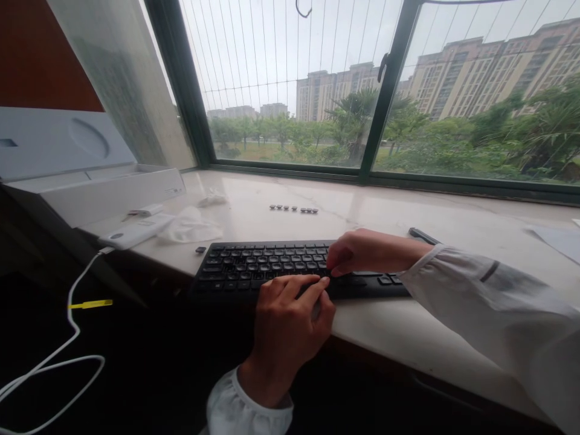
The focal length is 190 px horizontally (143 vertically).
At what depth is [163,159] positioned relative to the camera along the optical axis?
72.14 inches

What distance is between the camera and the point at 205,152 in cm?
108.6

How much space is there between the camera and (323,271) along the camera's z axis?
0.30m

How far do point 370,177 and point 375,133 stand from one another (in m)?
0.22

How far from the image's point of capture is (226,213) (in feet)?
1.80

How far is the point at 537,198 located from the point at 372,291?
2.758 ft

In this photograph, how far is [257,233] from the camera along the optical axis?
0.43 metres

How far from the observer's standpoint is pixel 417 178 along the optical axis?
0.77m

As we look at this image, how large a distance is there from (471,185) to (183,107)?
1.35m

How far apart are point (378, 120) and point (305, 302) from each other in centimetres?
76.1

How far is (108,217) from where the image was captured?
54.2 cm

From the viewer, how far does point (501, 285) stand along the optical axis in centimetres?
16.5

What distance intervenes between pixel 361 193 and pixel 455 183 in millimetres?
347

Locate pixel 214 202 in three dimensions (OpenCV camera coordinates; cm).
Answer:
(-25.2, -6.7, 61.9)

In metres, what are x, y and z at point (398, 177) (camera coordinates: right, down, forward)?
(0.449, -0.216, 0.778)

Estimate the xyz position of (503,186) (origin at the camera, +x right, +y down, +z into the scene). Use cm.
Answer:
(73.1, -13.9, 64.8)

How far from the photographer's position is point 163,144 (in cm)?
172.9

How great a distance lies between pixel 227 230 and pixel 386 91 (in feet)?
2.48
